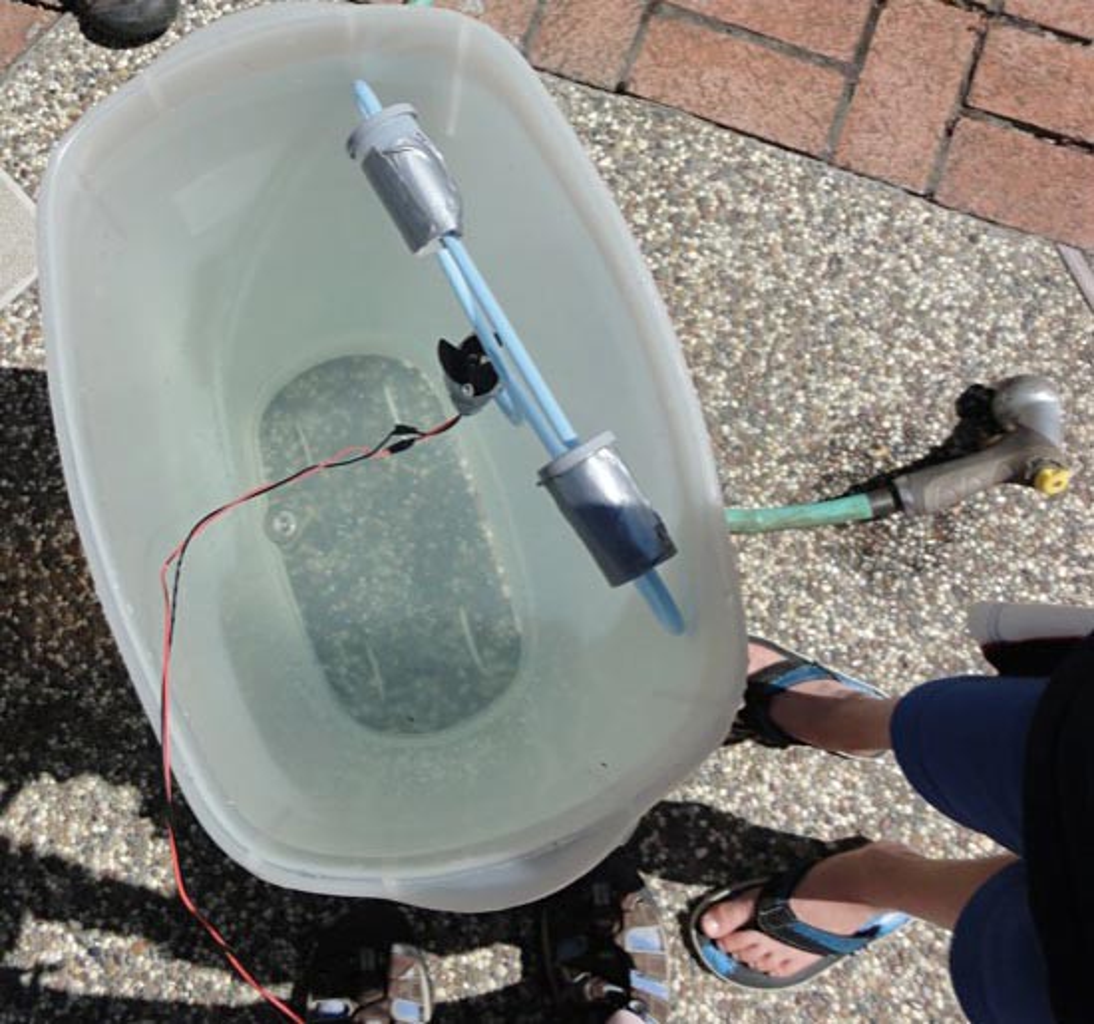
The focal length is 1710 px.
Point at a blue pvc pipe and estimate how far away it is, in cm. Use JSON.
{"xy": [526, 366], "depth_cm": 141.9}
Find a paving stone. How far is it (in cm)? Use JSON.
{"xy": [736, 84], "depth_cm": 190.7}
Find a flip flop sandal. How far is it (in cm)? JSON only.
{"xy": [782, 933], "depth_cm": 169.9}
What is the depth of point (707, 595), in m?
1.419
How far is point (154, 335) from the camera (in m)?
1.609
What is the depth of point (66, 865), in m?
1.709
